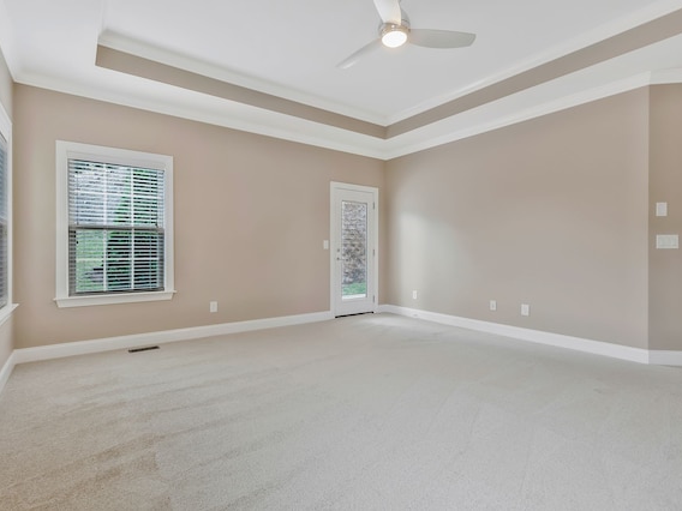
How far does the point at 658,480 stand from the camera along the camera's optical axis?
5.75ft

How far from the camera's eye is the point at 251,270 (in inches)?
183

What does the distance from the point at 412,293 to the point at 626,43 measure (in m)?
3.68

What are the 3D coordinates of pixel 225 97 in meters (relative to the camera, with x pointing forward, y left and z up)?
(3.85, 1.25, 1.69)

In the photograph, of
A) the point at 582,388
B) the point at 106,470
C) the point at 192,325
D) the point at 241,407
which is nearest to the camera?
the point at 106,470

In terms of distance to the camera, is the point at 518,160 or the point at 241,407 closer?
the point at 241,407

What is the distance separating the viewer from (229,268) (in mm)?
4477

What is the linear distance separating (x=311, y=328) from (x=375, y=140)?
9.43ft

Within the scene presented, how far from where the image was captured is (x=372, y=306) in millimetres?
5981

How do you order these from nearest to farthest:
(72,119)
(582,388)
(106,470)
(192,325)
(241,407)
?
(106,470) < (241,407) < (582,388) < (72,119) < (192,325)

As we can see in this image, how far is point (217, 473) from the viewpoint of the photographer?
5.65 ft

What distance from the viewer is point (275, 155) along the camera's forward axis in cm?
487

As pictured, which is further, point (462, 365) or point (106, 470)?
point (462, 365)

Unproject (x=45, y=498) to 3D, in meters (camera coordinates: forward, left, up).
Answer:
(1.51, 1.28, -1.05)

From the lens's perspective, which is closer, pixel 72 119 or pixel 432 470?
pixel 432 470

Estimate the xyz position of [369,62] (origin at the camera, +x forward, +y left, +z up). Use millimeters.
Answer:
(3686, -277, 1944)

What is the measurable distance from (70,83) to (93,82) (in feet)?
0.75

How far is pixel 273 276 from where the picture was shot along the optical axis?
4.86 m

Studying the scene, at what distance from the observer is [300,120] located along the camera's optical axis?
4.54 metres

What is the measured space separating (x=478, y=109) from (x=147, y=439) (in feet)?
14.5

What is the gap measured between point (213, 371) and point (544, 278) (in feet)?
11.9

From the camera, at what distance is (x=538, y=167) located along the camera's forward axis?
424cm

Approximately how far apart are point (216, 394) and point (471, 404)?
1.81 m
